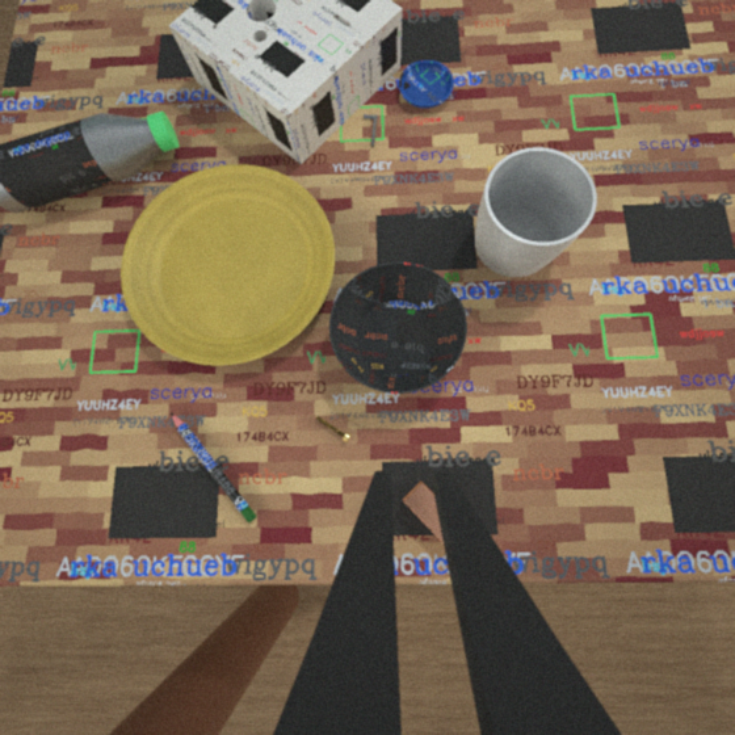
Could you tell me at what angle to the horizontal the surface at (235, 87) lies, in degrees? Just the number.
90
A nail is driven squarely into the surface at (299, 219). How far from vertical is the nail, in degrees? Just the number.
27
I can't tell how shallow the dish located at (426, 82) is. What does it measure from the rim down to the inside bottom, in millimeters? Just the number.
7
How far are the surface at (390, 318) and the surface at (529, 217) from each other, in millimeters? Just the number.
156
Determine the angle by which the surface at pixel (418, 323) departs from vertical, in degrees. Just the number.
90
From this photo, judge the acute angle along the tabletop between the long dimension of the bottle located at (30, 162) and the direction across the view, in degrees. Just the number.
18
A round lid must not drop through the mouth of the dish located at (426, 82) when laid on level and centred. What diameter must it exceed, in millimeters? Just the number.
48
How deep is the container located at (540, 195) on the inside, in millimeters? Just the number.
65
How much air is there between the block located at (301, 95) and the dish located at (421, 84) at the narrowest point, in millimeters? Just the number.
11
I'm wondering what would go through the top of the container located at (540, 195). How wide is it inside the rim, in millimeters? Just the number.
75
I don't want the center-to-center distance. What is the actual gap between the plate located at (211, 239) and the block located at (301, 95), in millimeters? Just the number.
27
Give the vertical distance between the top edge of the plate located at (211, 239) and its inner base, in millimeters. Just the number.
14
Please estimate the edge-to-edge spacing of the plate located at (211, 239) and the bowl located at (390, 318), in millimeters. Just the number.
19
